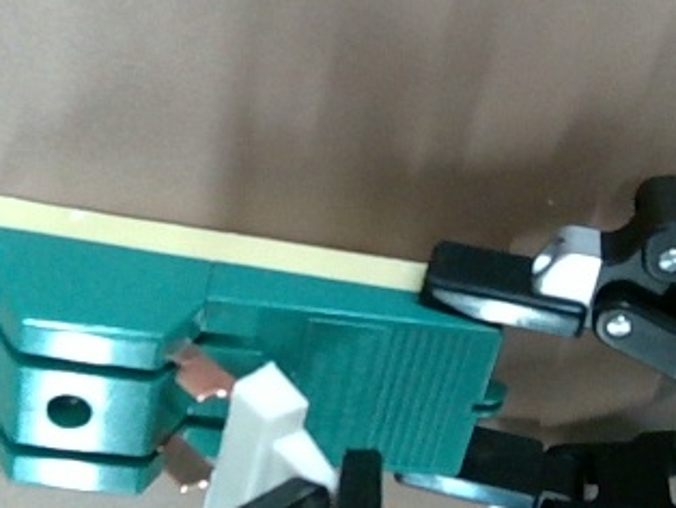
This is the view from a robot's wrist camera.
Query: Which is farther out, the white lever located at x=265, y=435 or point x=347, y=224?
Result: That's point x=347, y=224.
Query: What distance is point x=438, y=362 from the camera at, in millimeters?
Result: Point x=438, y=362 sits about 189 mm away.
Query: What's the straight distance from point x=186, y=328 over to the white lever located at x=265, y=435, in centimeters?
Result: Estimated: 3.1 cm.
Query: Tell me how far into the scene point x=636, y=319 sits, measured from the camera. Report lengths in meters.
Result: Approximately 0.172 m.
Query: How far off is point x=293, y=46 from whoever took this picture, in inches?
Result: Roughly 7.3 in from the viewpoint.
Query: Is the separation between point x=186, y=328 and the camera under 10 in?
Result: yep
